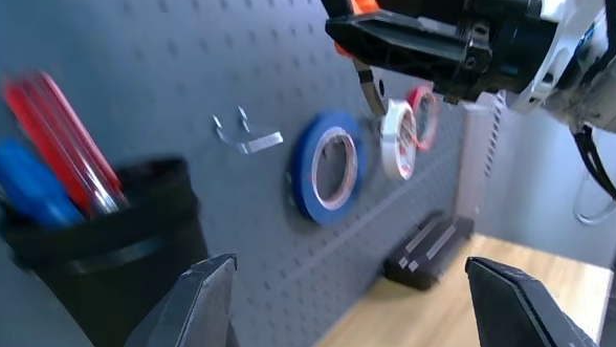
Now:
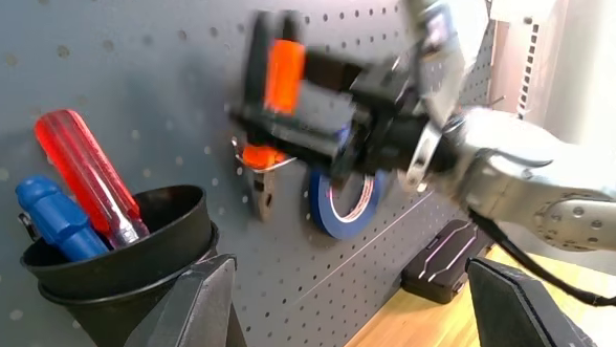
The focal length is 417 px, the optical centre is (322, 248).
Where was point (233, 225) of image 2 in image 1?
[215, 205]
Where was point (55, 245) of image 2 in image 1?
[26, 213]
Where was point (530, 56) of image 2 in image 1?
hidden
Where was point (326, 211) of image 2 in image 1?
[309, 194]
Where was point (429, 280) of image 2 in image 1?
[412, 269]
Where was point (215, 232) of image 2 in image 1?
[197, 202]
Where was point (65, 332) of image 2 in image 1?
[38, 311]
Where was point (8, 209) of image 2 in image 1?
out of view
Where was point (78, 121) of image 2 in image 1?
[52, 85]
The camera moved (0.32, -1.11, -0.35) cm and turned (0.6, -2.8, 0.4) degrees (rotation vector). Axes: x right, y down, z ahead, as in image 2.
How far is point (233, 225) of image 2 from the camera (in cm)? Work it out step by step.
In image 1: (215, 205)
Lens distortion: small
Without the rotation = (215, 205) rotated by (-0.6, 2.8, -0.4) degrees = (236, 211)
Disparity in y = 211 - 225 = -14 px
Pixels from centre = 211 - 248 = -37 px
Depth = (focal length * move down - pixels from centre * move ahead) / disparity = (417 * (-1.11) - (-37) * (-0.35)) / (-14) = (-462.87 - 12.95) / (-14) = -475.82 / (-14) = 34.0 cm
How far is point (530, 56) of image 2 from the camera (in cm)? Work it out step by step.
In image 1: hidden, so can't triangulate
Depth: about 78.4 cm
